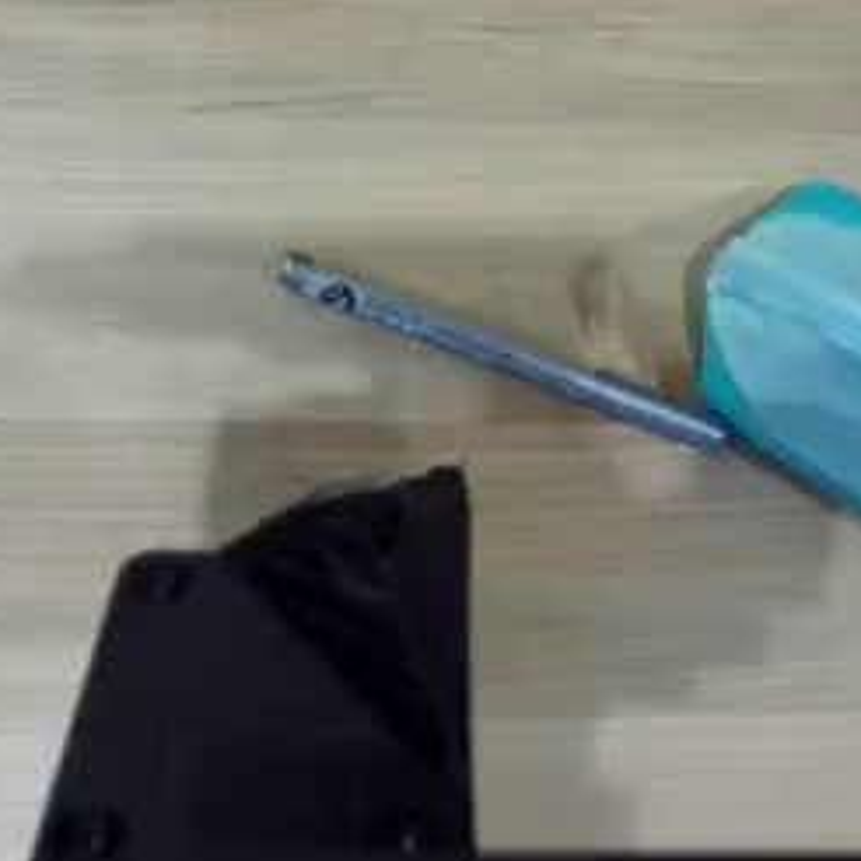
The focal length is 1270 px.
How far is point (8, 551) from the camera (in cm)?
36.8
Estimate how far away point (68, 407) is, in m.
0.369
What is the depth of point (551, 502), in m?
0.390
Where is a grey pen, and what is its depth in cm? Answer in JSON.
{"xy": [316, 285], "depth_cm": 37.5}
